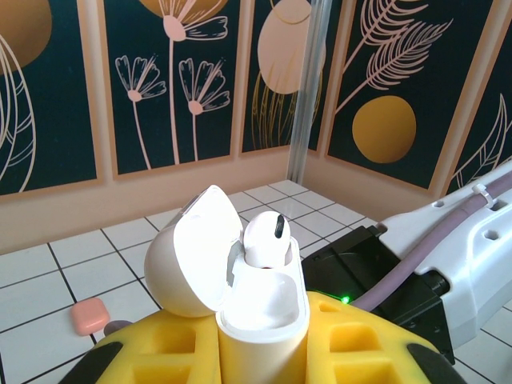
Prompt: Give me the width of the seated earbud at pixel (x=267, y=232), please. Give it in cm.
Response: 1.5 cm

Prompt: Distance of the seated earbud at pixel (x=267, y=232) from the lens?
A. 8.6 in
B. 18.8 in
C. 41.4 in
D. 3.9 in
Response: D

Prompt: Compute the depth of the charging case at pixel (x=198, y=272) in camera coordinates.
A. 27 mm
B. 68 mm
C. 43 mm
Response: B

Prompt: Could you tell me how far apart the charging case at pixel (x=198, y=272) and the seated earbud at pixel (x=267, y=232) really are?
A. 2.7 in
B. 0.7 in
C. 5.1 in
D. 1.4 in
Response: D

